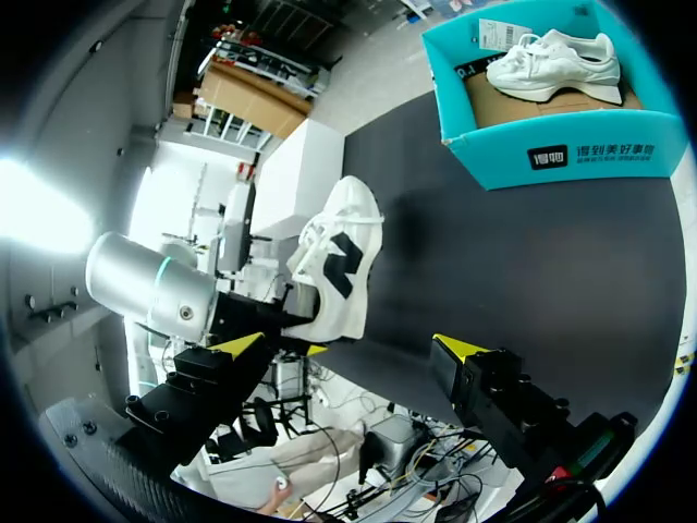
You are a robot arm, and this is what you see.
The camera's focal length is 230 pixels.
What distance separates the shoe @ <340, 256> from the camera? 35.0 centimetres.
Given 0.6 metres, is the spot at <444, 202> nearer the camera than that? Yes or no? Yes.
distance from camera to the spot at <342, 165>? 65.4 centimetres.
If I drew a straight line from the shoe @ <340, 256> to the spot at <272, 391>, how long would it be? 208.2 centimetres.
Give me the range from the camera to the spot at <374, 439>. 90.7 centimetres.
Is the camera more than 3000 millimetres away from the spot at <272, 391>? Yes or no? No.
